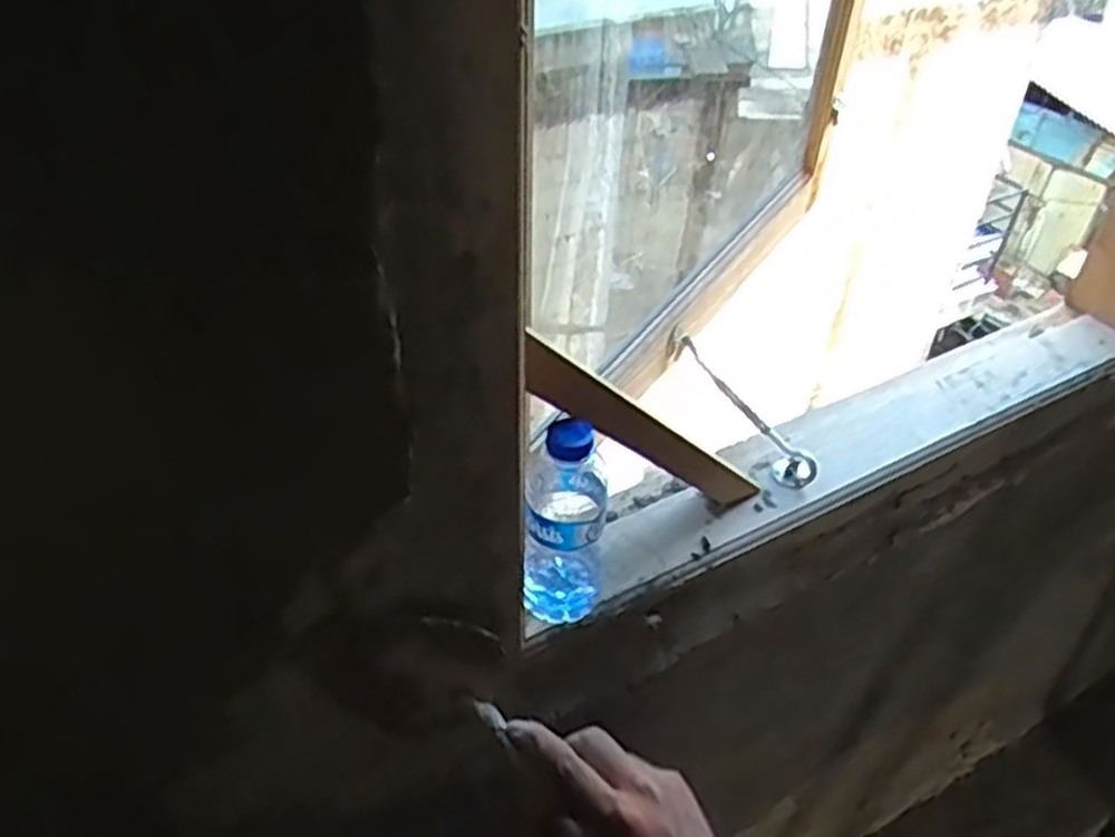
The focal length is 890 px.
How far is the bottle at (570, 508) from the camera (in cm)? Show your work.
Opposite edges: (569, 417), (565, 624)
Physical size ≈ 14.7 cm
Size in the image = √((569 − 565)² + (624 − 417)²) = 207 px
Distance from the camera = focal length × physical size ÷ size in the image = 890 × 14.7 ÷ 207 = 63.2 cm
